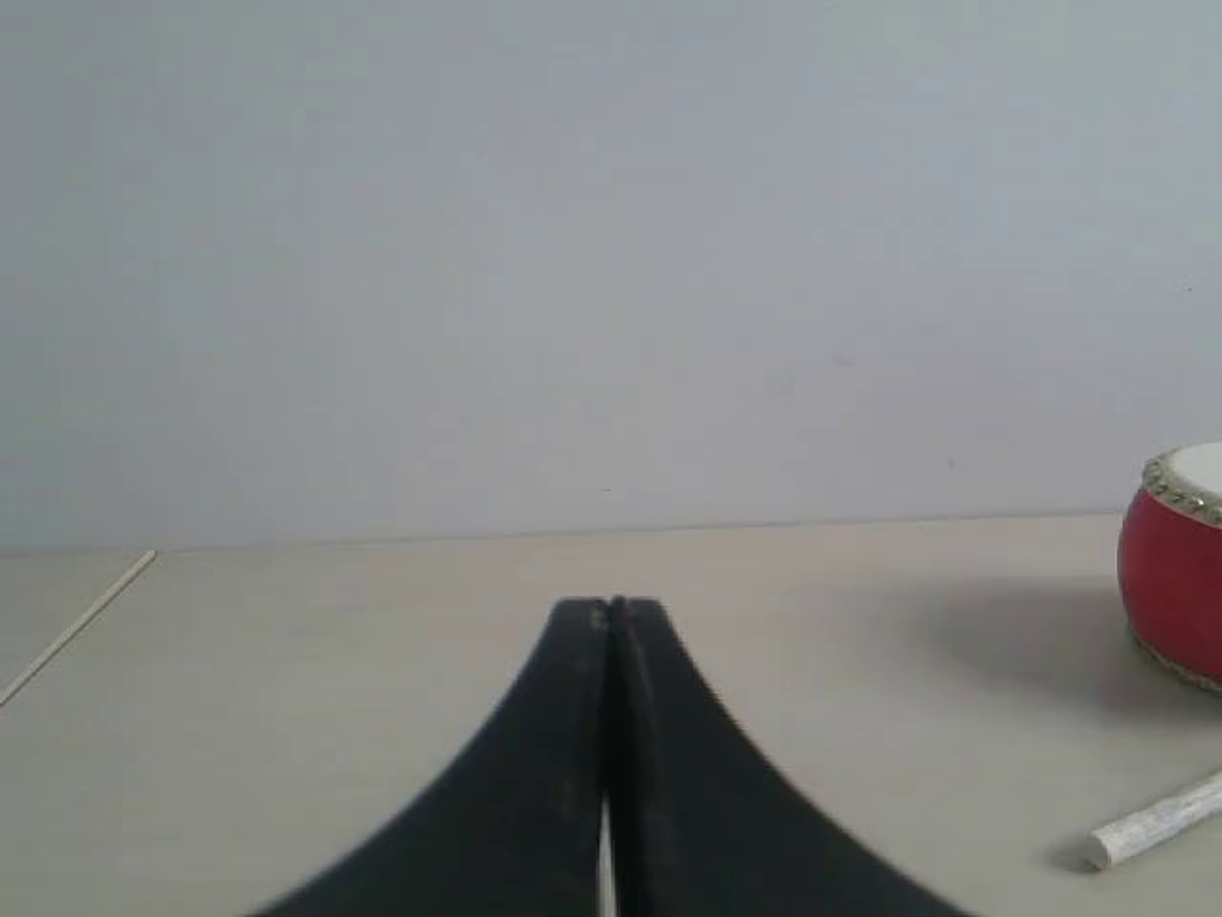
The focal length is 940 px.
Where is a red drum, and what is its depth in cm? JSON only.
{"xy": [1173, 524], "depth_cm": 47.9}
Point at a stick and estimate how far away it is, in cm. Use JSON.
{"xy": [1131, 835], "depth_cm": 39.8}
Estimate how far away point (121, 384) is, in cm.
66.9
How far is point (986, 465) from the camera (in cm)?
68.2
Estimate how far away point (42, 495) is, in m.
0.703
